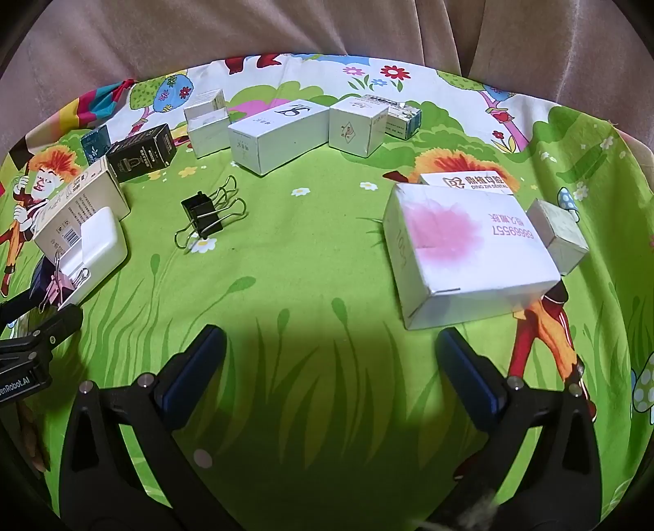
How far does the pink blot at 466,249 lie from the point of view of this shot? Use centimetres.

I'd say 9.9 centimetres.

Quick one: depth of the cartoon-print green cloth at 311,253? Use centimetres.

Maybe 14.3 centimetres.

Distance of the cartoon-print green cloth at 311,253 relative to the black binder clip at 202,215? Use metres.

Best guess: 0.073 metres.

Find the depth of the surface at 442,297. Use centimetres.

It's roughly 8.8 centimetres from the lens.

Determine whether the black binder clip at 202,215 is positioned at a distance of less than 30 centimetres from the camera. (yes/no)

yes

